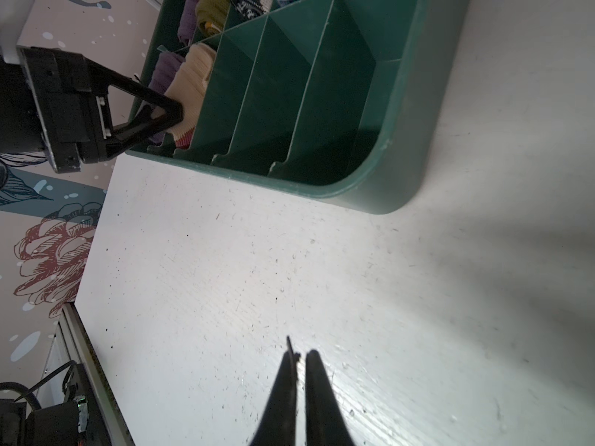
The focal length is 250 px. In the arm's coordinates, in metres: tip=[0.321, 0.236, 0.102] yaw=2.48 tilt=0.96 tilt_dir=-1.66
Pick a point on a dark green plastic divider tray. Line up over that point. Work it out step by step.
Dark green plastic divider tray: at (319, 110)
Where the gripper would land: (380, 335)
Gap right in the image ~ -0.004 m
Gap up in the image ~ 0.125 m
Image right, in the arm's axes = (cos(yaw), sin(yaw)) = (cos(2.48), sin(2.48)) = (-0.789, 0.614)
Image up, in the arm's axes = (-sin(yaw), cos(yaw)) = (-0.614, -0.789)
Move = gap right * image right + gap up * image up = -0.004 * (-0.789, 0.614) + 0.125 * (-0.614, -0.789) = (-0.074, -0.101) m
Goal = tip + move = (0.321, 0.236) + (-0.074, -0.101) = (0.247, 0.135) m
Distance to move = sqrt((-0.074)**2 + (-0.101)**2) = 0.125 m
Already lined up (within 0.02 m)? 0.125 >= 0.02, so no
